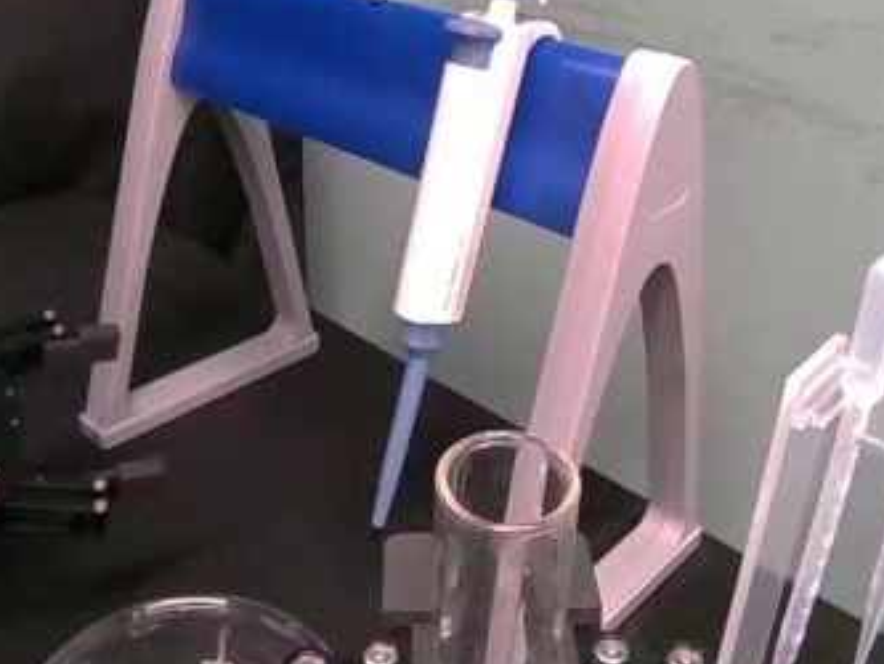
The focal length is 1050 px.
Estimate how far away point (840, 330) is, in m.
0.808
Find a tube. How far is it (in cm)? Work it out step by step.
Position in the image: (505, 490)
Opposite edges: (439, 605), (566, 605)
Size in pixels = 566 - 439 = 127 px
Physical size ≈ 1.6 cm
Depth = focal length · physical size / size in pixels = 1050 · 1.6 / 127 = 13.2 cm
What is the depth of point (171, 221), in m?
0.991
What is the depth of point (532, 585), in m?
0.130
